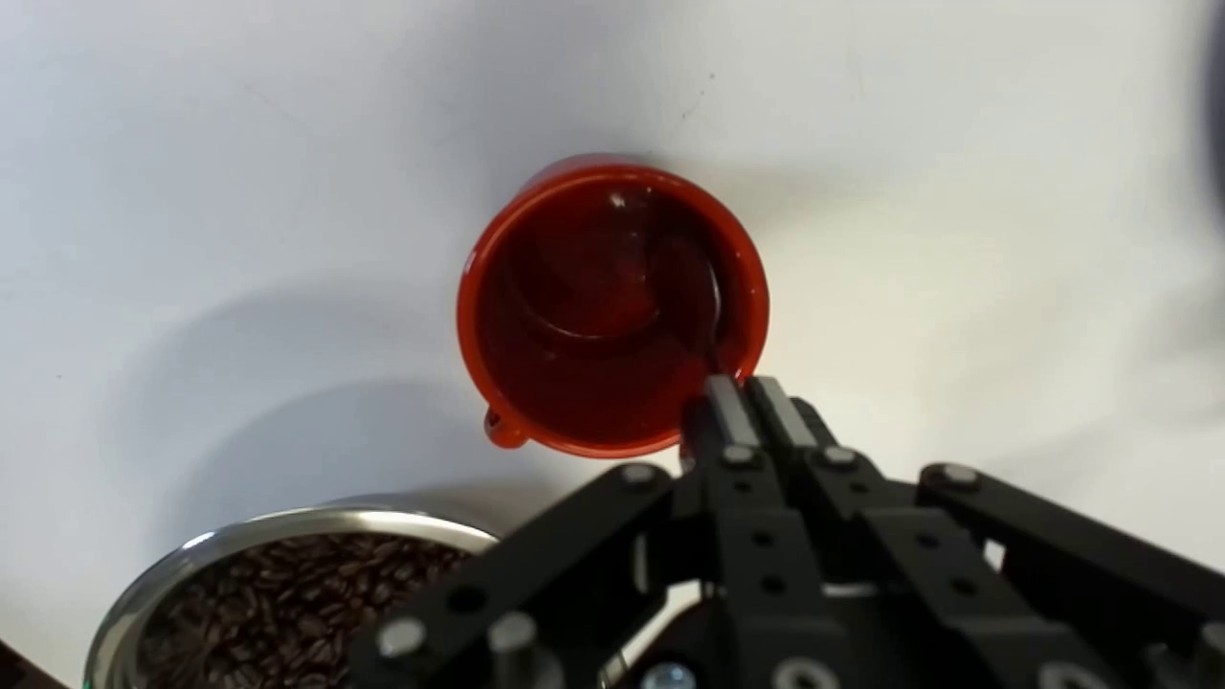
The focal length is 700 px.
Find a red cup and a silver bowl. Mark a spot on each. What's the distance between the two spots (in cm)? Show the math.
Red cup: pixel (585, 371), depth ≈ 26.4 cm
Silver bowl: pixel (371, 513), depth ≈ 23.7 cm
Offset in the image plane ≈ 8.5 cm
Depth offset = 26.4 − 23.7 = 2.7 cm
Straight-line distance = √(offset in the image plane² + depth offset²) = √(8.5² + 2.7²) = 8.9 cm
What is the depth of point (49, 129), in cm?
25.4
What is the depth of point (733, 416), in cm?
14.8
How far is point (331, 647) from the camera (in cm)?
31.1
